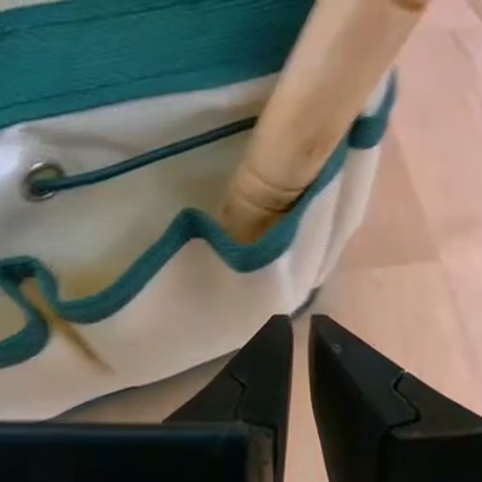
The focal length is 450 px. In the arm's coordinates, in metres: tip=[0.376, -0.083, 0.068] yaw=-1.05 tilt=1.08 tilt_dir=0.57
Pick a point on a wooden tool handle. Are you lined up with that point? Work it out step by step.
Wooden tool handle: pixel (321, 113)
Spot straight below the gripper: (301, 444)
Error right in the image ≈ 0.007 m
Error up in the image ≈ 0.016 m
Image right, in the arm's axes = (cos(yaw), sin(yaw)) = (cos(-1.05), sin(-1.05)) = (0.498, -0.867)
Image up, in the arm's axes = (-sin(yaw), cos(yaw)) = (0.867, 0.498)
Move = error right × image right + error up × image up = 0.007 × (0.498, -0.867) + 0.016 × (0.867, 0.498) = (0.017, 0.002) m
Goal = tip + move = (0.376, -0.083) + (0.017, 0.002) = (0.393, -0.081) m
Distance to move = √(0.017² + 0.002²) = 0.017 m
Lined up (within 0.02 m)? 0.017 < 0.02, so yes
